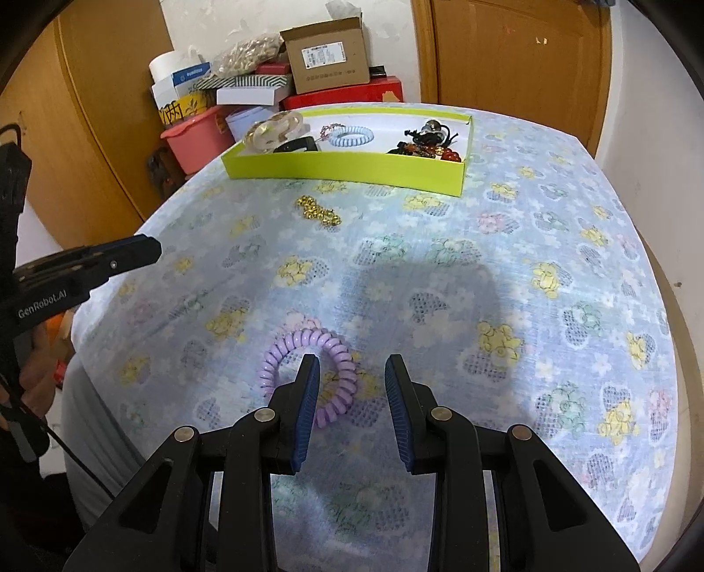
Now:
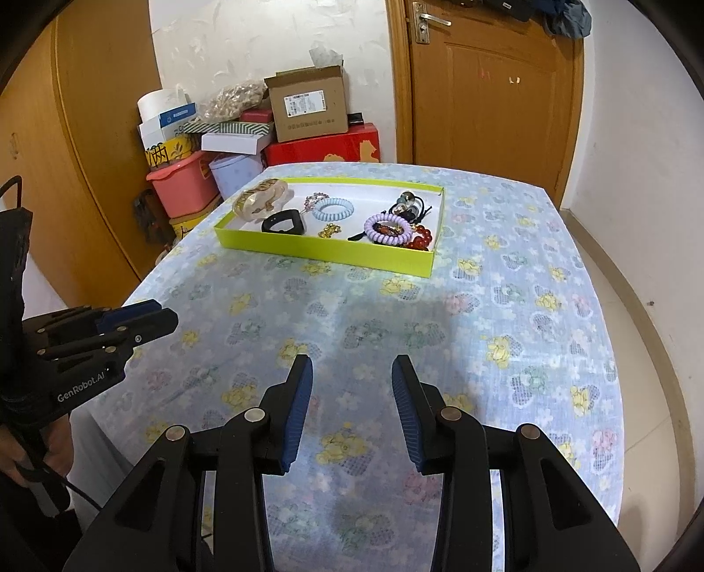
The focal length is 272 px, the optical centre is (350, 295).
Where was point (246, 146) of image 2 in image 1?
[263, 97]
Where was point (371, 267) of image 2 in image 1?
[393, 184]
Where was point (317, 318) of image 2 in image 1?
[326, 234]
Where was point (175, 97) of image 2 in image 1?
[188, 57]
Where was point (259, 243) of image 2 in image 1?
[268, 165]
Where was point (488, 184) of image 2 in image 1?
[517, 125]
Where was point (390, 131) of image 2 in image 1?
[414, 85]
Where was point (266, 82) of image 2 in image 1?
[282, 35]
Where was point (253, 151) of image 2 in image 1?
[271, 101]
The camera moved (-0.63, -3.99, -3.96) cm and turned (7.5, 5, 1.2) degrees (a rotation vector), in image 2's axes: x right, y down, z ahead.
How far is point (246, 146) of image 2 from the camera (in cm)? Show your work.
In image 1: (263, 97)
Lens distortion: too large to triangulate
Depth ≈ 71.5 cm
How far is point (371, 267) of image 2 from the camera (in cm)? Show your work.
In image 1: (393, 184)
Lens distortion: too large to triangulate
Depth ≈ 27.6 cm
